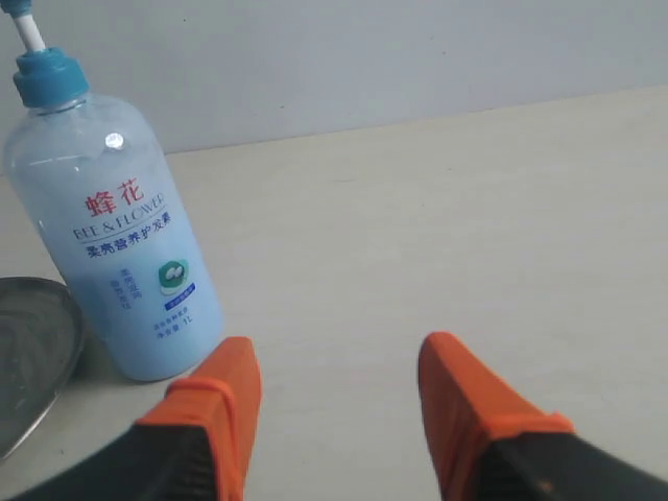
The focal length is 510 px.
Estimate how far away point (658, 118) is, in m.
0.591
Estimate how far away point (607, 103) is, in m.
0.640
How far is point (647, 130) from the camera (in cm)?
57.2
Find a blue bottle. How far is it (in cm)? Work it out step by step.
Location: (116, 240)
Opposite edges: (29, 219), (161, 149)
Span in the image = sqrt((161 - 29)**2 + (219 - 149)**2) = 149 px
Real span ~ 8.7 cm
Depth = focal length * real span / span in the image = 510 * 8.7 / 149 = 29.8 cm
